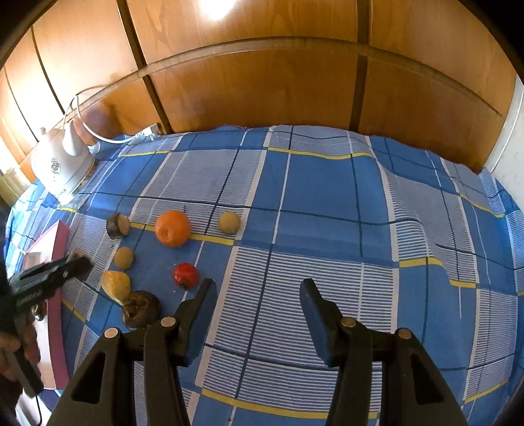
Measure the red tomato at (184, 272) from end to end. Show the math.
Physical size ≈ 2.6 cm
Opposite edges: (179, 263), (192, 287)
Apparent size = √((192 - 179)² + (287 - 263)²) = 27 px
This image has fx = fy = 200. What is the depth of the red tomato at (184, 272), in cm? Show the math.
Distance = focal length × physical size / apparent size = 200 × 2.6 / 27 = 19.3 cm
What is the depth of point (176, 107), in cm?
33.4
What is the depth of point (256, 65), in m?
0.247
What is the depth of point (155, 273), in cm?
20.5
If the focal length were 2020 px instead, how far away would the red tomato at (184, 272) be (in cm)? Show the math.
Distance = focal length × physical size / apparent size = 2020 × 2.6 / 27 = 194.5 cm
